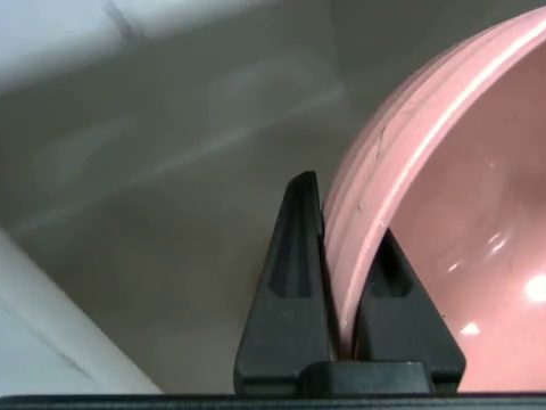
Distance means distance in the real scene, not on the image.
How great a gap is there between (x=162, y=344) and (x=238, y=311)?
7.3cm

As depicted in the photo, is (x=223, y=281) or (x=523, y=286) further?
(x=223, y=281)

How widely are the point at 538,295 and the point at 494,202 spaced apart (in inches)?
1.75

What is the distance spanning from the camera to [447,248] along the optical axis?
14.5 centimetres

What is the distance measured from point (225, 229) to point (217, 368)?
12.2 cm

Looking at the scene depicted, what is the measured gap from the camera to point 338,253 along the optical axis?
81mm

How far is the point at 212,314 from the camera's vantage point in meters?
0.358

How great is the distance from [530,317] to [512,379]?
1.03 inches

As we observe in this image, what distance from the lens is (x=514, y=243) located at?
0.486ft

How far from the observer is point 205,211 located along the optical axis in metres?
0.353

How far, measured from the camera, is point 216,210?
0.352 metres

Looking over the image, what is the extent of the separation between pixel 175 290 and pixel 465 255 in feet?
0.926

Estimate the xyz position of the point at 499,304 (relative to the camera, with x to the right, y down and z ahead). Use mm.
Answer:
(94, 41, 148)

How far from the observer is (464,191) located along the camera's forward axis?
0.138m

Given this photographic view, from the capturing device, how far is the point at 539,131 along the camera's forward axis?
0.129m

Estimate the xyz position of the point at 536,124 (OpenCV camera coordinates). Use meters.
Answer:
(0.094, -0.029, 0.127)

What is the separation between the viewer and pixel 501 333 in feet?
0.478

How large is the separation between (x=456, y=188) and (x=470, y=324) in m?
0.058

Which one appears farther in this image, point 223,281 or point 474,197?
point 223,281

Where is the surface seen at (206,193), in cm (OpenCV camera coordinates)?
(-6.0, -1.1, 35.4)
